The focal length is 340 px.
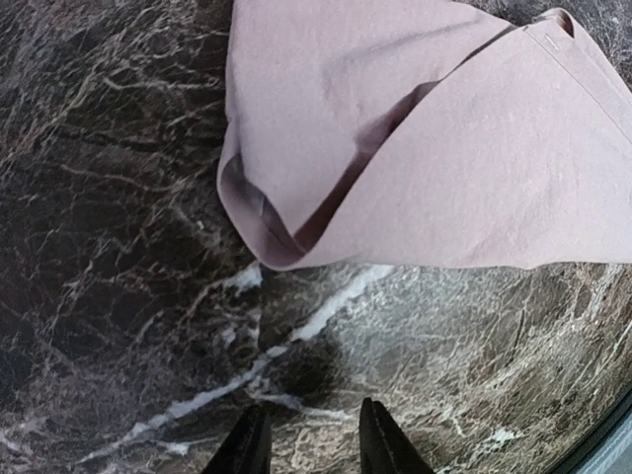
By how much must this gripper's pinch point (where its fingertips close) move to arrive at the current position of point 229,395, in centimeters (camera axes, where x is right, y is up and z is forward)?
(-2.8, 0.3, 0.9)

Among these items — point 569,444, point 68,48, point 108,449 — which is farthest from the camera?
point 569,444

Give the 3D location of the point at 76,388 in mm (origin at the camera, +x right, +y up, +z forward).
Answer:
(-80, -52, 91)

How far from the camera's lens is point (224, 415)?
4.01 inches

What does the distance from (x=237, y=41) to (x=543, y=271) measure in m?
0.142

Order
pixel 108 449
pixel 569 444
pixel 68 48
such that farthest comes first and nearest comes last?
1. pixel 569 444
2. pixel 108 449
3. pixel 68 48

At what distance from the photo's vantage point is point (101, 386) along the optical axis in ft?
0.303

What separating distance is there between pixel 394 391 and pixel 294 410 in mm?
37

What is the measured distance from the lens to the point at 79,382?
91 mm

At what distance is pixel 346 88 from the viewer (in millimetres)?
89

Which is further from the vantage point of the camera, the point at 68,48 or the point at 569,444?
the point at 569,444

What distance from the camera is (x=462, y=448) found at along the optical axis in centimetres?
12.8

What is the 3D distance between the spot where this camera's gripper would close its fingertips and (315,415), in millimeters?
18

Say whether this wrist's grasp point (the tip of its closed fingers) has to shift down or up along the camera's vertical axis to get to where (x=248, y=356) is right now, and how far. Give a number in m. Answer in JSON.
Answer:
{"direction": "up", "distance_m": 0.017}

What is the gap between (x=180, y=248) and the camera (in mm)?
91

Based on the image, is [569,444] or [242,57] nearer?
[242,57]

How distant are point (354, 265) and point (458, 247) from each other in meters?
0.036

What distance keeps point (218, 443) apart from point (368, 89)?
12.7 centimetres

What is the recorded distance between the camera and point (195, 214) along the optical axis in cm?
9.1

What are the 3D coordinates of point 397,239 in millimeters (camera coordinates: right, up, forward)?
(27, 0, 98)

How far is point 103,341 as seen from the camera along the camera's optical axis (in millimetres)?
91

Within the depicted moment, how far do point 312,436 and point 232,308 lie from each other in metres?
0.059

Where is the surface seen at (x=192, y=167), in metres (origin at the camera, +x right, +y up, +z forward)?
(-0.032, 0.020, 0.089)

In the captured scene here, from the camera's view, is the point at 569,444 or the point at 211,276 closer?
the point at 211,276

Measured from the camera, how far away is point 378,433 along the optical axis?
73mm

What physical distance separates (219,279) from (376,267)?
47 mm

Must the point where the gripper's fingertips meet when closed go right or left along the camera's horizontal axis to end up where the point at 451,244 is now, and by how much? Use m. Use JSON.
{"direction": "right", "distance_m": 0.044}
